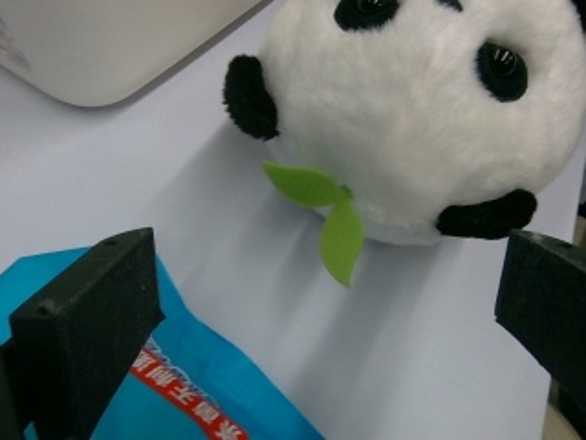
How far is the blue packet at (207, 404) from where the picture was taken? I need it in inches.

Around 4.6 inches.

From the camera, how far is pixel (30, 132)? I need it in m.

Roughly 0.217 meters from the viewpoint.

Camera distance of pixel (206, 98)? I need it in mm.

Roughly 245 millimeters from the viewpoint.

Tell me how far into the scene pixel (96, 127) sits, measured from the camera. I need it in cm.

It's 22.4 centimeters away.

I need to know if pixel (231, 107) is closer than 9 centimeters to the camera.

no

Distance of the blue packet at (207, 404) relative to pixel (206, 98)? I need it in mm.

Close to 184 millimeters.

